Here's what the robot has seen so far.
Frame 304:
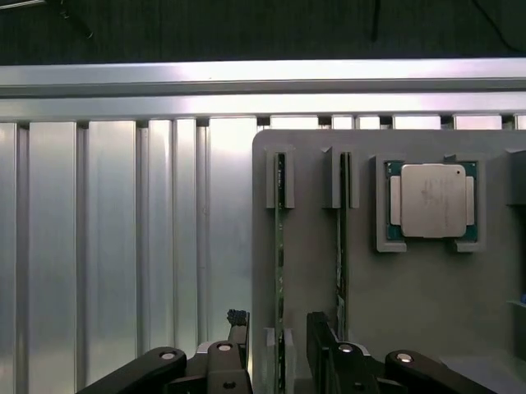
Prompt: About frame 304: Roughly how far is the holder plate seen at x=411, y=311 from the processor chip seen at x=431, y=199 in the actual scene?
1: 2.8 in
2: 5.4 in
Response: 1

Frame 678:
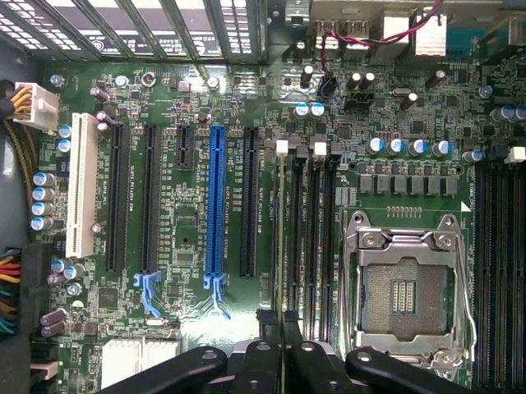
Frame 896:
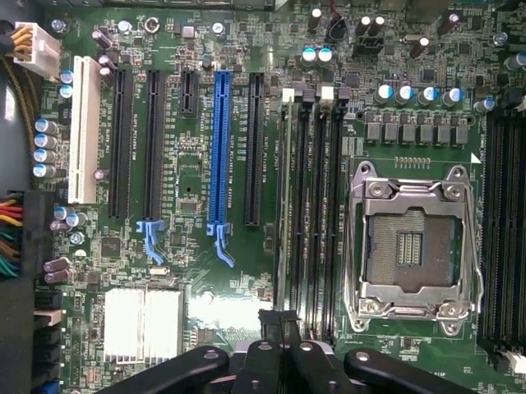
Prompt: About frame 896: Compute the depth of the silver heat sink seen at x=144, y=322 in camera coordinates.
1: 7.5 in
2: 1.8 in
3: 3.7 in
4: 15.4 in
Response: 1

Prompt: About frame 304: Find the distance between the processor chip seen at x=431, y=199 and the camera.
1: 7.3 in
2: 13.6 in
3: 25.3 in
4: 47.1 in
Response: 1

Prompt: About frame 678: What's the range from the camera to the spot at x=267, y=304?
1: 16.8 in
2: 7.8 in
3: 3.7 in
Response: 2

